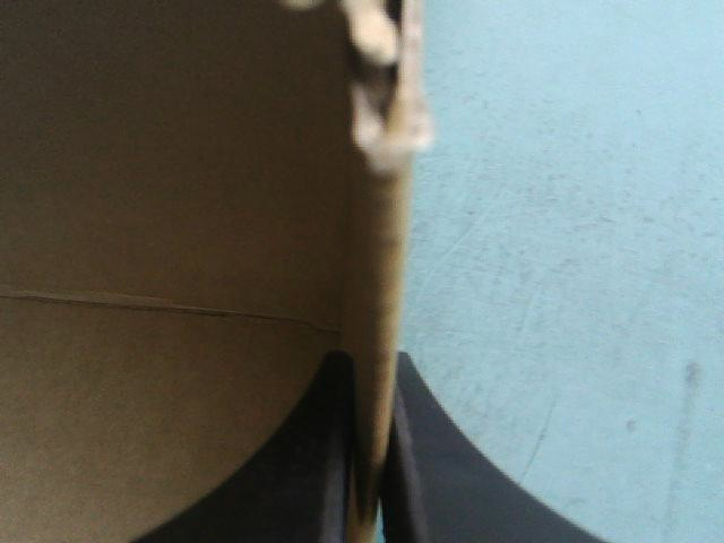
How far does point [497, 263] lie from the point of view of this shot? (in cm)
26.3 cm.
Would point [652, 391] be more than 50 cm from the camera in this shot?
no
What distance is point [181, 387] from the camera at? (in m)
That's 0.204 m.
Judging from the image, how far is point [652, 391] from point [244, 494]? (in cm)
It comes to 21.9 cm.
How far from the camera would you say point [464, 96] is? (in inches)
Around 12.2 in.
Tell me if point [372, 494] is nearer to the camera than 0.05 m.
no
